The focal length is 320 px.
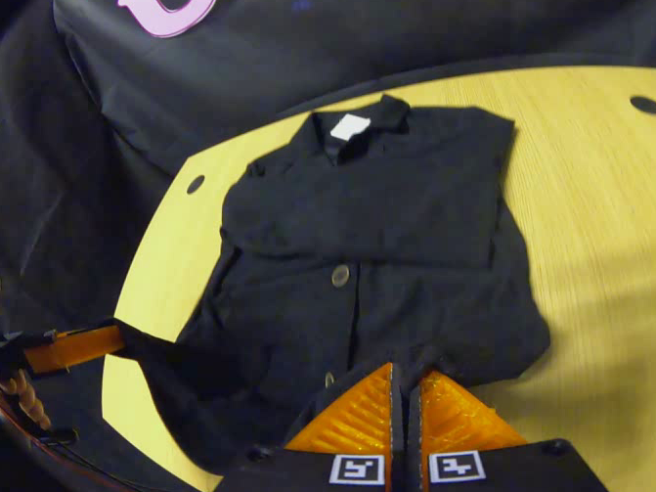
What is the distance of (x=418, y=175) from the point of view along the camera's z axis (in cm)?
37.7

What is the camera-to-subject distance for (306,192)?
0.439 metres

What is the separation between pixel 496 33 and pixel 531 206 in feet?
1.668

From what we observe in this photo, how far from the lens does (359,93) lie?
689 millimetres

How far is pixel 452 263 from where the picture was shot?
291 millimetres

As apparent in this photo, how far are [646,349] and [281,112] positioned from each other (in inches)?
34.73

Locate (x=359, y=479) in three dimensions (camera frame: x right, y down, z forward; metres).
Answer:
(0.004, 0.064, 0.059)

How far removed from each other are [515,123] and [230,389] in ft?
1.734

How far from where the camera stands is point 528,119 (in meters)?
0.364

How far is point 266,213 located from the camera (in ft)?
1.465

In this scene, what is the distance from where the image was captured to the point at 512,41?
1.544 ft

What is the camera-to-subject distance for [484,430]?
76 mm

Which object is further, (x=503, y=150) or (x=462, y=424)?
(x=503, y=150)

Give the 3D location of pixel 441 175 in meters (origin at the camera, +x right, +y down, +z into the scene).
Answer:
(0.133, -0.098, 0.361)

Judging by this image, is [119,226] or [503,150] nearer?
[503,150]

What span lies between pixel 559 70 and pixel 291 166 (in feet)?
1.744

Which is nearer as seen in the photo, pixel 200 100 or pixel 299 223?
pixel 299 223
